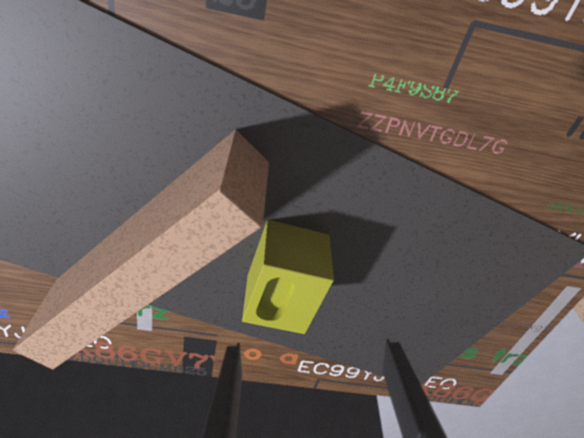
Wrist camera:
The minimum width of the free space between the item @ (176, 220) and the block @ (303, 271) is 3.6 centimetres.
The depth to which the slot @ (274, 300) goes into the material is 1.1 centimetres.
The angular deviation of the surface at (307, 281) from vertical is 90 deg.
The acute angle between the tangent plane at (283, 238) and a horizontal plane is 90 deg.
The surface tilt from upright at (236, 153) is 0 deg.
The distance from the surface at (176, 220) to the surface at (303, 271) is 9.4 centimetres.
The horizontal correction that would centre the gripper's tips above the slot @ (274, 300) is 10.4 centimetres.
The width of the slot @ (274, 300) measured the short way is 2.0 centimetres.
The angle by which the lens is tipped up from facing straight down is 38 deg.
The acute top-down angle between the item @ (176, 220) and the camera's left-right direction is 40 deg.
